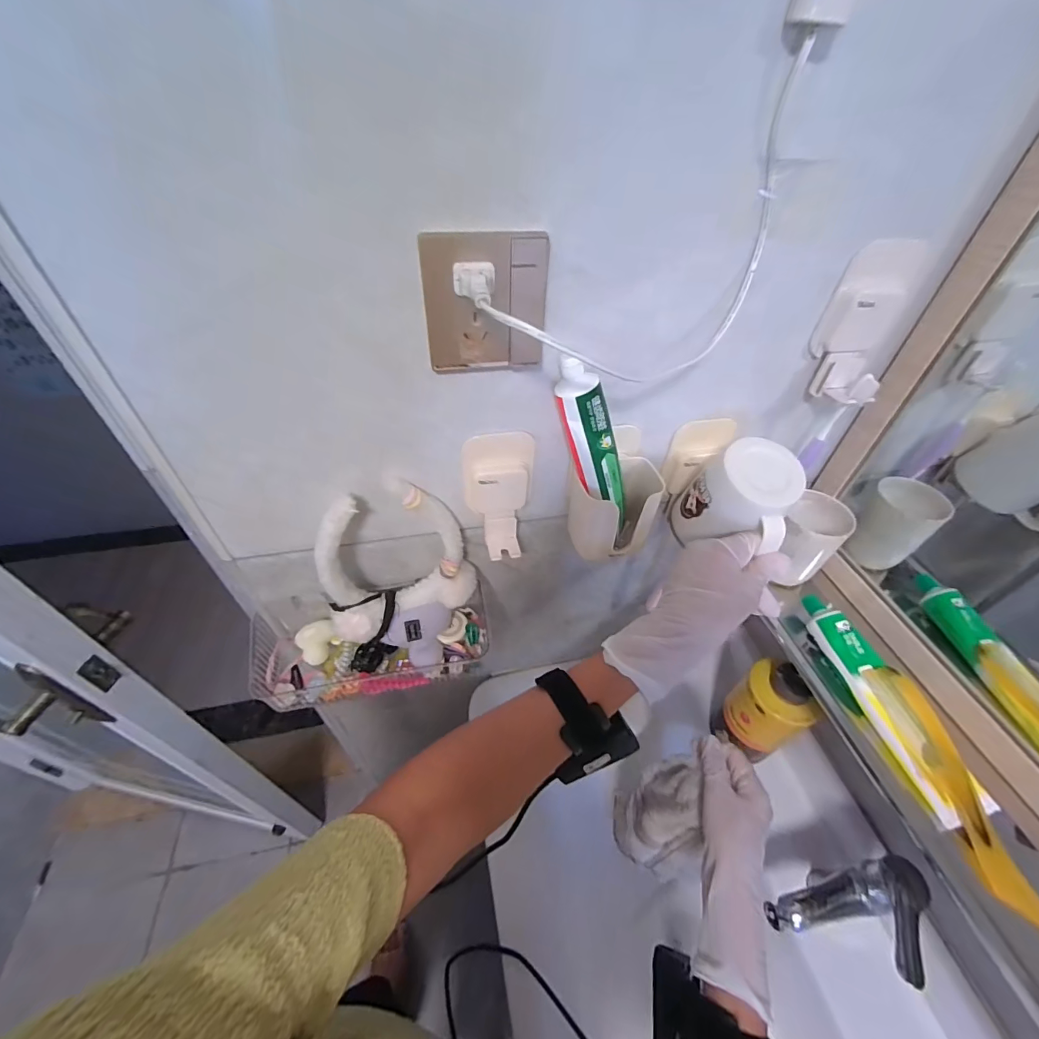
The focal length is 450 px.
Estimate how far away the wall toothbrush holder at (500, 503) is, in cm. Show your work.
Endpoints: (498, 433), (498, 561)
True size ~ 12.3 cm
Size in the image = 561 - 433 = 128 px
Depth = focal length * true size / size in the image = 450 * 12.3 / 128 = 43.2 cm
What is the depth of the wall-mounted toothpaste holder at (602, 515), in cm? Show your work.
Endpoints: (622, 456), (622, 555)
True size ~ 9.8 cm
Size in the image = 555 - 456 = 99 px
Depth = focal length * true size / size in the image = 450 * 9.8 / 99 = 44.5 cm
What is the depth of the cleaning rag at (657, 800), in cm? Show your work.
Endpoints: (655, 763), (655, 867)
True size ~ 12.1 cm
Size in the image = 867 - 763 = 104 px
Depth = focal length * true size / size in the image = 450 * 12.1 / 104 = 52.4 cm
